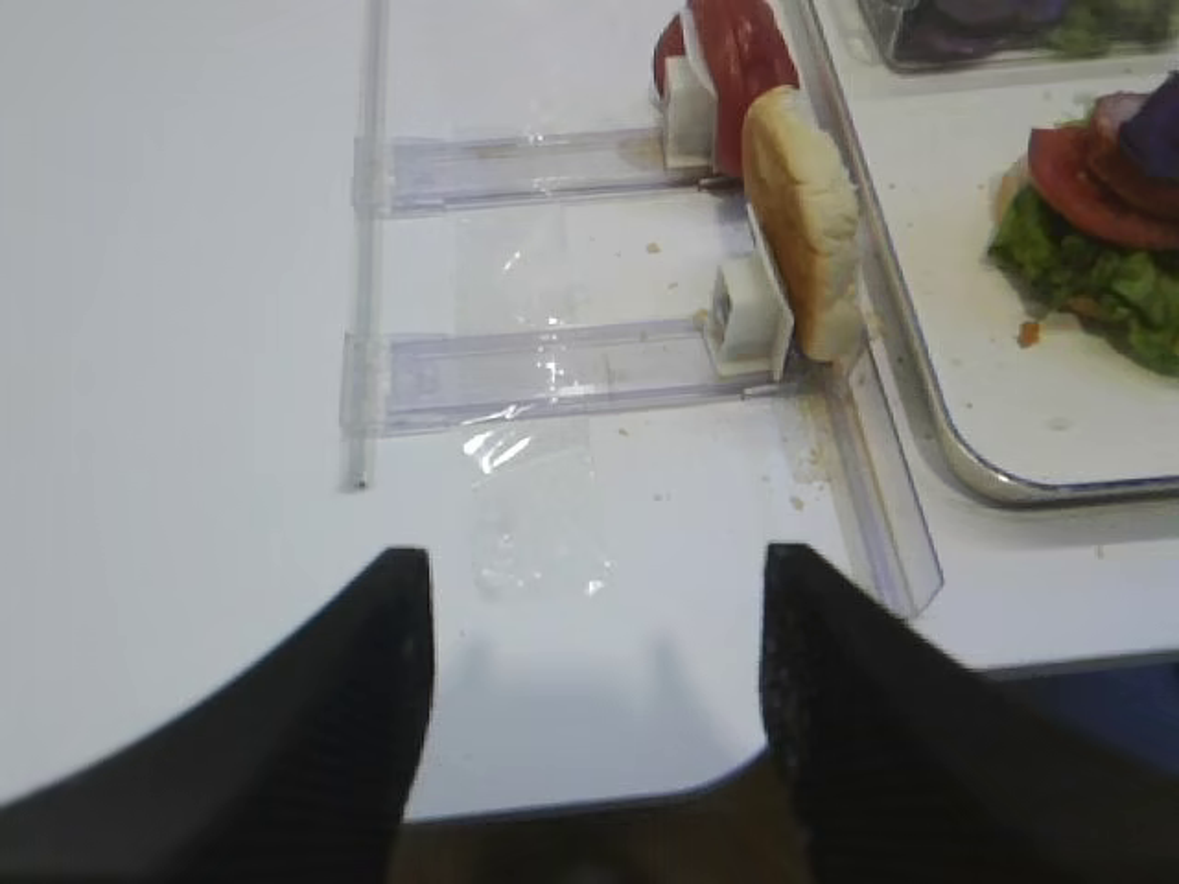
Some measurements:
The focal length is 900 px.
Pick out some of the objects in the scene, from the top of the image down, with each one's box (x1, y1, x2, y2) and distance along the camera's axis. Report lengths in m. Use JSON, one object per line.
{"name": "red tomato slice", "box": [689, 0, 800, 177], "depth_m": 0.335}
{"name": "red tomato slice", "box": [654, 15, 685, 98], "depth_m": 0.369}
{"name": "purple cabbage piece", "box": [895, 15, 1000, 63], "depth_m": 0.398}
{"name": "white plastic block", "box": [663, 57, 717, 169], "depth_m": 0.349}
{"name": "bread slice", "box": [742, 87, 862, 363], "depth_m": 0.262}
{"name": "red tomato slice", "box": [1028, 127, 1179, 250], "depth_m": 0.324}
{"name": "clear acrylic rack", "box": [372, 129, 709, 217], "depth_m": 0.384}
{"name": "red tomato slice", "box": [1087, 133, 1179, 221], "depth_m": 0.316}
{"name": "bread slice", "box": [993, 157, 1030, 227], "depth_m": 0.369}
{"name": "green lettuce", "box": [989, 188, 1179, 376], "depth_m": 0.315}
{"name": "white plastic block", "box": [706, 206, 794, 381], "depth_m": 0.298}
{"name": "clear acrylic rack", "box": [343, 320, 783, 436], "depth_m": 0.329}

